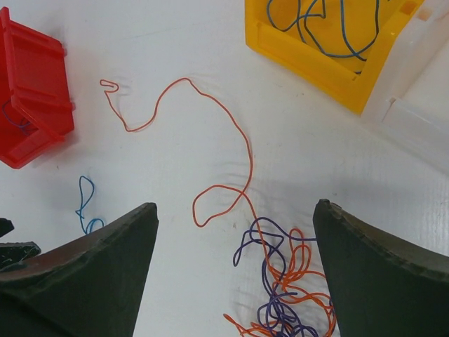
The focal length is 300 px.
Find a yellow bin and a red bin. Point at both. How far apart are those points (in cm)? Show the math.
Yellow bin: pixel (344, 75), depth ≈ 21.1 cm
Red bin: pixel (19, 105), depth ≈ 36.1 cm
Gap in the image plane ≈ 33.7 cm
Depth gap = 36.1 − 21.1 = 15.0 cm
Distance = √(gap in the image plane² + depth gap²) = √(33.7² + 15.0²) = 36.9 cm
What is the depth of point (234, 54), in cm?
30.8
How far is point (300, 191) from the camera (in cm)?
26.7
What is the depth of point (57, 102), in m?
0.40
